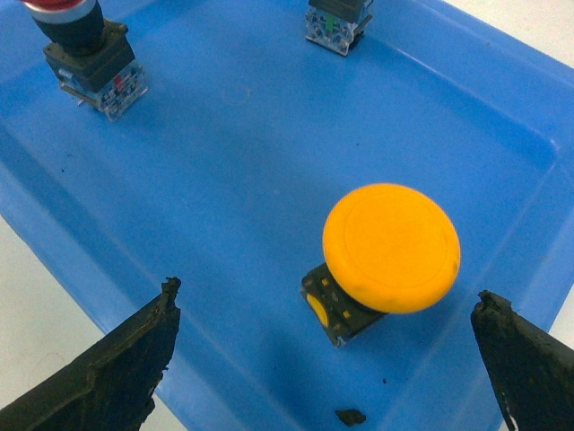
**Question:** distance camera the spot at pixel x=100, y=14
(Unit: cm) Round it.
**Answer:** 17 cm

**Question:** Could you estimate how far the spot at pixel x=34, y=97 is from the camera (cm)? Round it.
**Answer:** 21 cm

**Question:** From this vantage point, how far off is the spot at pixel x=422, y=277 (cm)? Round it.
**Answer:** 9 cm

